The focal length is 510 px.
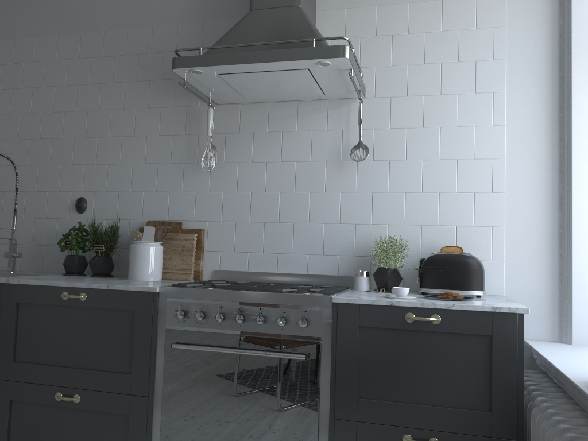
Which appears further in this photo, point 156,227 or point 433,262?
point 156,227

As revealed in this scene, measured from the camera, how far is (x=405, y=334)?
77.5 inches

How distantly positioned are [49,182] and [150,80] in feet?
2.96

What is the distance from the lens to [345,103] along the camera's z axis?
2.72 metres

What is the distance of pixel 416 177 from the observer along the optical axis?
2596mm

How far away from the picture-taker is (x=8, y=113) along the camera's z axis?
3283mm

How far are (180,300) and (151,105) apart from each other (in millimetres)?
1346

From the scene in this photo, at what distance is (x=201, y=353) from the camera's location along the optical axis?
2170 millimetres

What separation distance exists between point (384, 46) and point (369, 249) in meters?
1.07

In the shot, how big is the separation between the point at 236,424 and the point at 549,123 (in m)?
2.00

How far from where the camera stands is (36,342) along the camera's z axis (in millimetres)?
2391

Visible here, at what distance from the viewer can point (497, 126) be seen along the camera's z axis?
2.51 m

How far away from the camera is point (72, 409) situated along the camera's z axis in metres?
2.32

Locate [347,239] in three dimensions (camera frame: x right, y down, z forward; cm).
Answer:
(28, 10, 266)

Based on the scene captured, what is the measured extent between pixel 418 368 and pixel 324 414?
0.42 metres

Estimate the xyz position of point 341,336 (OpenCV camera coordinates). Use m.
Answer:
(0.19, 0.46, 2.02)

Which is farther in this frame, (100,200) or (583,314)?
(100,200)

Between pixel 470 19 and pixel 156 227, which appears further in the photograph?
pixel 156 227

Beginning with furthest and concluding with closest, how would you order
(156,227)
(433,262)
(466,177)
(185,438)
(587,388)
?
(156,227), (466,177), (433,262), (185,438), (587,388)

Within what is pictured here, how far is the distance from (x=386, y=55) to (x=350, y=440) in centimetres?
188

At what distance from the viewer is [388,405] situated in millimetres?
1954

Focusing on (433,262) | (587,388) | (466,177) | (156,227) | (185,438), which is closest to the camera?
(587,388)

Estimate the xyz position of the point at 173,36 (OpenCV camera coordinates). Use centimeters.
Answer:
(-72, -109, 302)
